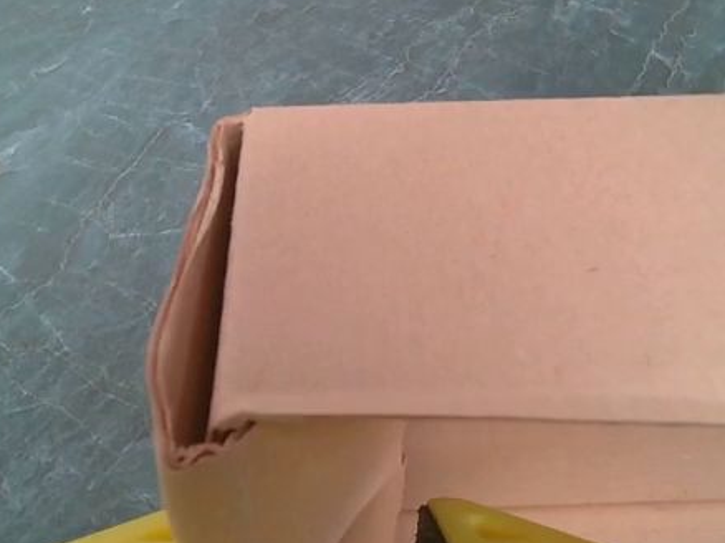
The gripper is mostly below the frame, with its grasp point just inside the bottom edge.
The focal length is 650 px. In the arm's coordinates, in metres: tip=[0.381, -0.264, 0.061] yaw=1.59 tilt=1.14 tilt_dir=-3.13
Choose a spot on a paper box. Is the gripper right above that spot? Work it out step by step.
Paper box: pixel (578, 303)
Where the gripper would land: (329, 528)
Error right in the picture ≈ 0.021 m
Error up in the picture ≈ 0.002 m
Picture right, in the arm's axes = (cos(yaw), sin(yaw)) = (cos(1.59), sin(1.59)) = (-0.019, 1.000)
Picture up, in the arm's axes = (-sin(yaw), cos(yaw)) = (-1.000, -0.019)
Move = error right * picture right + error up * picture up = 0.021 * (-0.019, 1.000) + 0.002 * (-1.000, -0.019) = (-0.002, 0.021) m
New position = tip + move = (0.381, -0.264) + (-0.002, 0.021) = (0.379, -0.243) m
Distance to move = sqrt((-0.002)^2 + 0.021^2) = 0.021 m
Lined up (within 0.02 m)? 0.021 >= 0.02, so no
